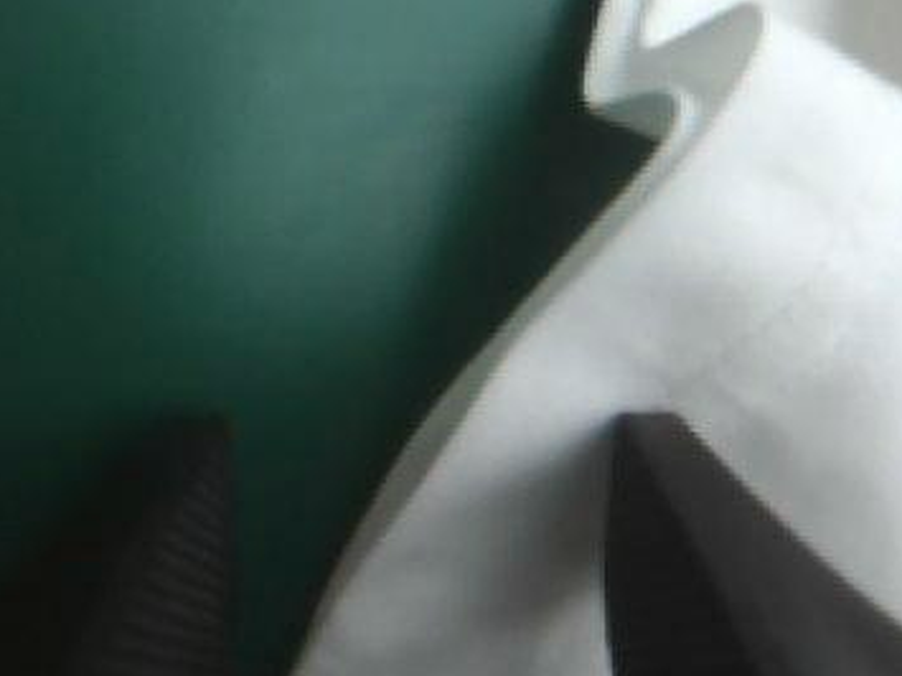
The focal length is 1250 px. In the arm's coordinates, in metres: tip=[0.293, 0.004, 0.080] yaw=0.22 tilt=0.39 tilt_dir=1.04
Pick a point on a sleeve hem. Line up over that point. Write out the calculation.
Sleeve hem: at (476, 646)
Where the gripper would land: (433, 503)
Gap right in the image ≈ 0.004 m
Gap up in the image ≈ -0.015 m
Image right, in the arm's axes = (cos(yaw), sin(yaw)) = (cos(0.22), sin(0.22)) = (0.976, 0.218)
Image up, in the arm's axes = (-sin(yaw), cos(yaw)) = (-0.218, 0.976)
Move = gap right × image right + gap up × image up = 0.004 × (0.976, 0.218) + (-0.015) × (-0.218, 0.976) = (0.007, -0.014) m
New position = tip + move = (0.293, 0.004) + (0.007, -0.014) = (0.300, -0.010) m
Distance to move = √(0.007² + (-0.014)²) = 0.016 m
Lined up before moving (within 0.02 m)? 0.016 < 0.02, so yes
